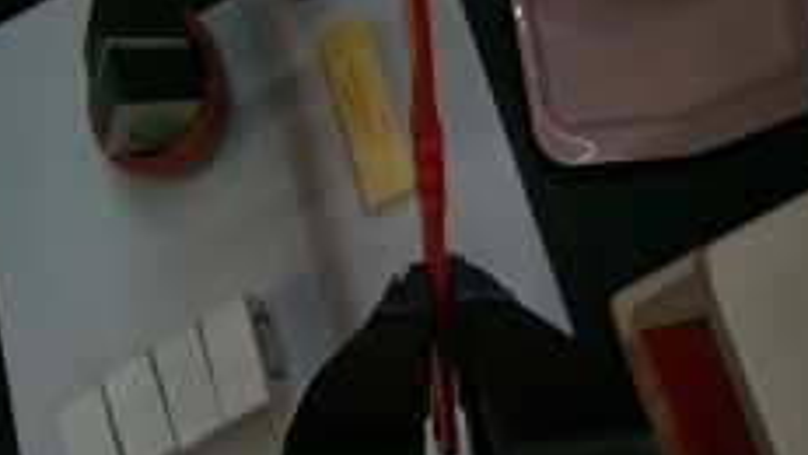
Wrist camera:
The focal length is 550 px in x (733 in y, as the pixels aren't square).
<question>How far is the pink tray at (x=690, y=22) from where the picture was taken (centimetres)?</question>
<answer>The depth is 28 cm.</answer>
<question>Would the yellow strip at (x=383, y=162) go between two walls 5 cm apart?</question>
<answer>yes</answer>
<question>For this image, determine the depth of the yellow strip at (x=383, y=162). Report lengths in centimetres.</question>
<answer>The yellow strip at (x=383, y=162) sits about 27 cm away.</answer>
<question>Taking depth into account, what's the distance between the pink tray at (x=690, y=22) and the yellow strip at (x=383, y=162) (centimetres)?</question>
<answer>It's about 17 cm.</answer>
